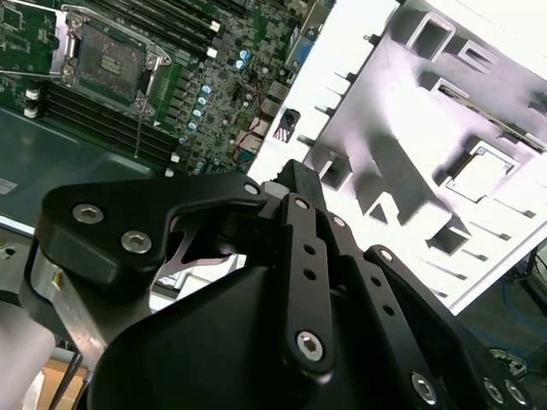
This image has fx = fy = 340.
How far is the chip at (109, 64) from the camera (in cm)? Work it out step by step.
Physical size ≈ 5.9 cm
Edges: (80, 54), (141, 75)
Apparent size = √((141 - 80)² + (75 - 54)²) = 65 px
Distance from the camera = focal length · physical size / apparent size = 340 · 5.9 / 65 = 30.9 cm
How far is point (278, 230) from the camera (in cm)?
10.6
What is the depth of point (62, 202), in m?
0.074
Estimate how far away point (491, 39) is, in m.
0.313
